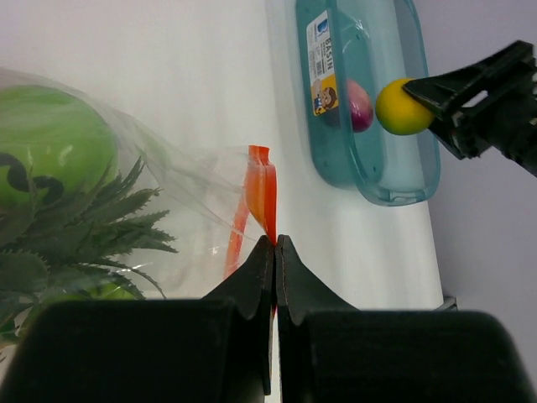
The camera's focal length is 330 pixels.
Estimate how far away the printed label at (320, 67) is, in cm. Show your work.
Real span ≈ 12.2 cm
Edges: (315, 19), (326, 110)
Span in pixels = sqrt((326 - 315)^2 + (110 - 19)^2) = 92 px
Distance = focal length * real span / span in pixels = 330 * 12.2 / 92 = 43.8 cm
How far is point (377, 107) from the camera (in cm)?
42.5
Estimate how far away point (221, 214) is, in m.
0.337
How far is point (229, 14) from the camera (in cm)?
38.7
